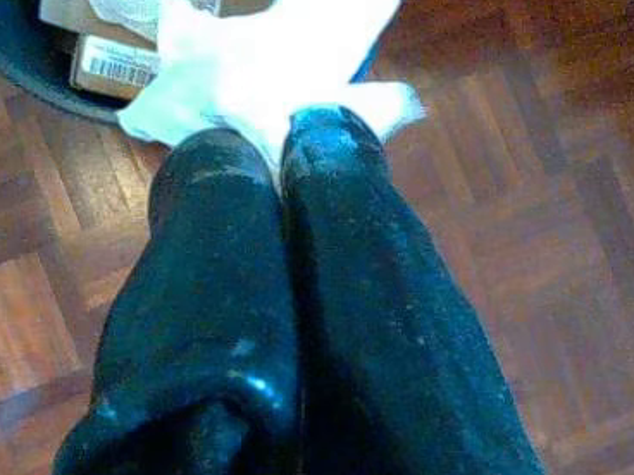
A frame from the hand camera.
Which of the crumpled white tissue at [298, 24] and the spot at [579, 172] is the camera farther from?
The spot at [579, 172].
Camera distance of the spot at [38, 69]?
17.9 inches.
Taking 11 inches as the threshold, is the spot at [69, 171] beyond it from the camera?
Yes.
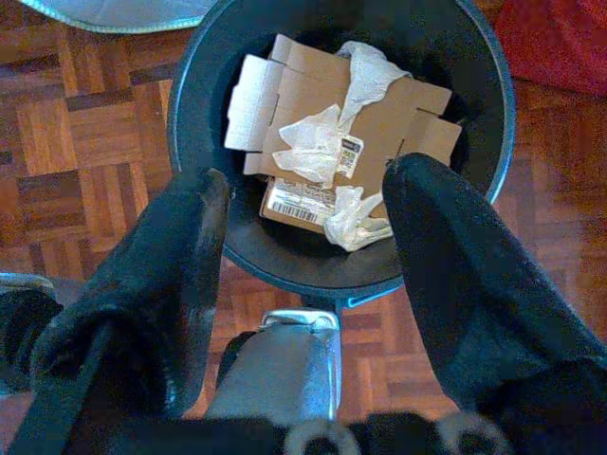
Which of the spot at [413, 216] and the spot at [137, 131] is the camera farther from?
The spot at [137, 131].
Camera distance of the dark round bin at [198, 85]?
14.8 inches.
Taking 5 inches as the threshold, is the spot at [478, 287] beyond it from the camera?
No.
